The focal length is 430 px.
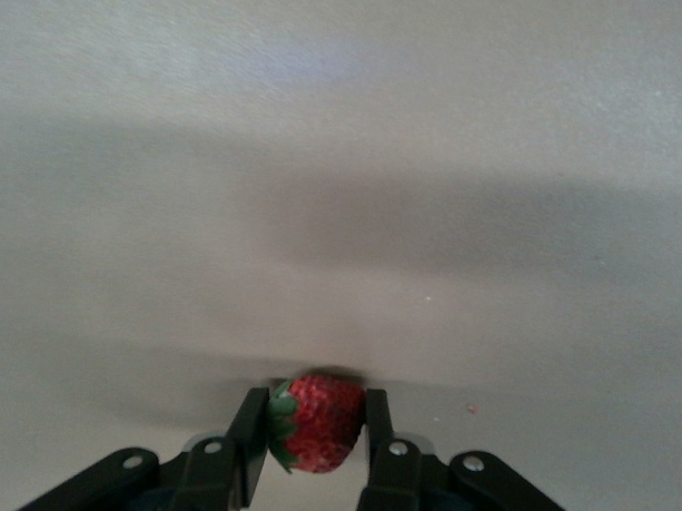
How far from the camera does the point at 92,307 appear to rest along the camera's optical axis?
0.526 ft

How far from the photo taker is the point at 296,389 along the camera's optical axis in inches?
5.82

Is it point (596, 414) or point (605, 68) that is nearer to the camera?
point (605, 68)

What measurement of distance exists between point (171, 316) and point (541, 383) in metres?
0.14

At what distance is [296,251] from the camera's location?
0.498ft

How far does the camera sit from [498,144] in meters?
0.14

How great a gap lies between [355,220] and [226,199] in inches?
1.76

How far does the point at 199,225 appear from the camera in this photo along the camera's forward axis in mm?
150

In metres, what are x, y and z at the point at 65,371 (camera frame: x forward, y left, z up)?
(0.168, 0.108, -0.045)

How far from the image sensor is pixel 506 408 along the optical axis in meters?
0.17

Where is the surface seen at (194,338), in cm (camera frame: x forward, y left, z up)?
(16.2, 5.5, -3.1)

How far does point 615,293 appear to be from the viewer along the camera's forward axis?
0.501ft

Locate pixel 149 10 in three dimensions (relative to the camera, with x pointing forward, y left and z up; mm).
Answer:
(132, 58, 75)

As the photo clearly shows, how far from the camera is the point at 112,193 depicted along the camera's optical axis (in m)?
0.15

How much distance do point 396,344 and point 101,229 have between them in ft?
0.37

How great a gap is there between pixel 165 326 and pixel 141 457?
6.0cm

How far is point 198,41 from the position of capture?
0.13m

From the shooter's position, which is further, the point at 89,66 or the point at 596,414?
the point at 596,414

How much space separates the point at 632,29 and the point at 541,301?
9.1 centimetres

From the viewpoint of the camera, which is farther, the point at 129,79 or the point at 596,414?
the point at 596,414

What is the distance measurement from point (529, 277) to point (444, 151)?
5.5cm
